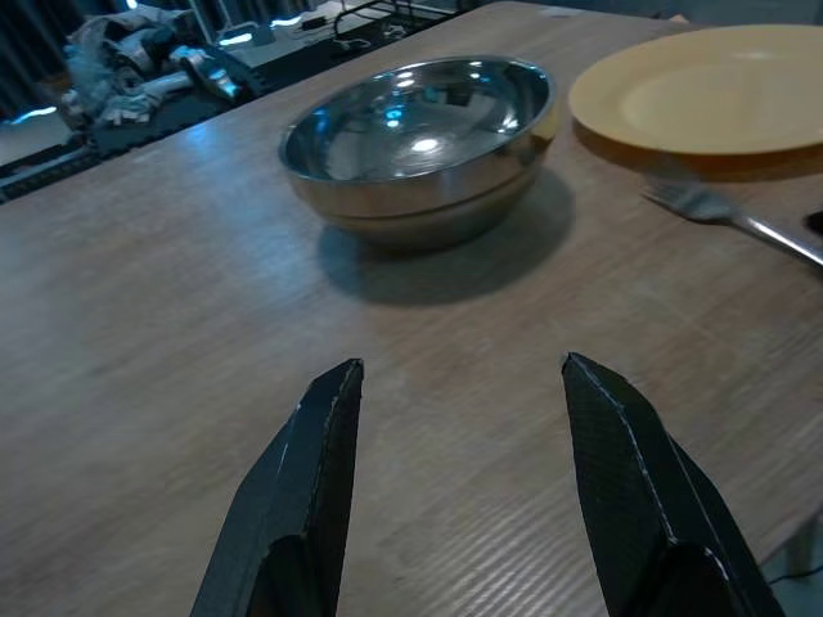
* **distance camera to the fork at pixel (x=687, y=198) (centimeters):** 30.0
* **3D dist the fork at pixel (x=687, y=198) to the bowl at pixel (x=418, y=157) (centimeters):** 16.1
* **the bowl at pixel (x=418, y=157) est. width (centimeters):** 14.7
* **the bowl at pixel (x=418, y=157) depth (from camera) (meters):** 0.337
